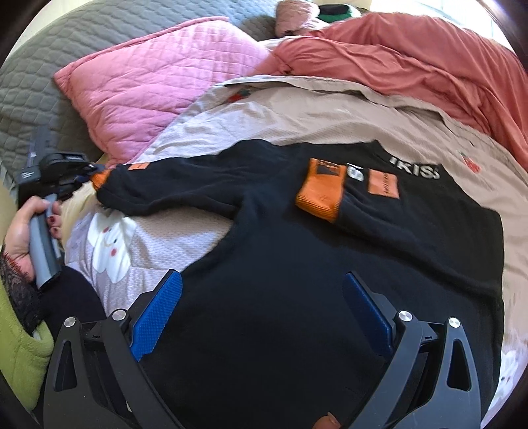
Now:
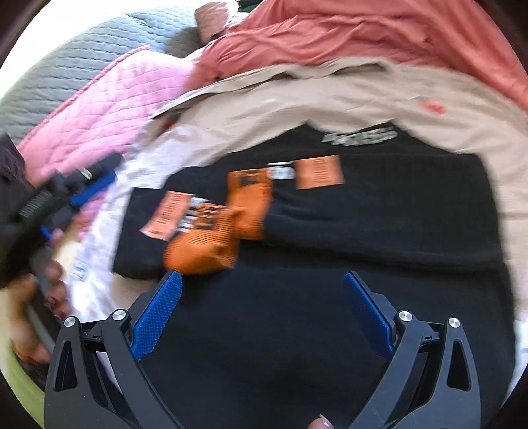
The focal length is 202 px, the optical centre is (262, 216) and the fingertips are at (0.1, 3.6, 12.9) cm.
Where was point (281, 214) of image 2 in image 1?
[355, 206]
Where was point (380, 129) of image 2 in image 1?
[430, 168]
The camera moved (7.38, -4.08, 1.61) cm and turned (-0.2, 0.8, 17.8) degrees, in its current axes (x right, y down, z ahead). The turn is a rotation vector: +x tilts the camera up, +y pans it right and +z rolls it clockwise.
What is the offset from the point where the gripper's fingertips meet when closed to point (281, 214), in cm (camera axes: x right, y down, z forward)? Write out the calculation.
Same point in image 1: (355, 206)
Lens distortion: too large to triangulate
Depth by eye ≈ 19.2 cm
Right of the camera = (x − centre x) × depth ÷ focal length = (281 − 262) × 19.2 ÷ 202 = 1.8 cm
Down from the camera = (y − centre y) × depth ÷ focal length = (214 − 216) × 19.2 ÷ 202 = -0.2 cm
From the fingertips = (right, down, depth) − fingertips = (1.8, -0.2, 19.2) − (0.1, 3.6, 12.9) = (1.7, -3.8, 6.3) cm
Between the fingers? no
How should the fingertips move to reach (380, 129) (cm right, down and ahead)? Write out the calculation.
Same point in image 1: (430, 168)
Lens distortion: too large to triangulate
Depth by eye ≈ 21.5 cm
Right of the camera ≈ 15.5 cm
Down from the camera ≈ -11.5 cm
From the fingertips = (right, down, depth) − fingertips = (15.5, -11.5, 21.5) − (0.1, 3.6, 12.9) = (15.4, -15.1, 8.6) cm
Between the fingers? no
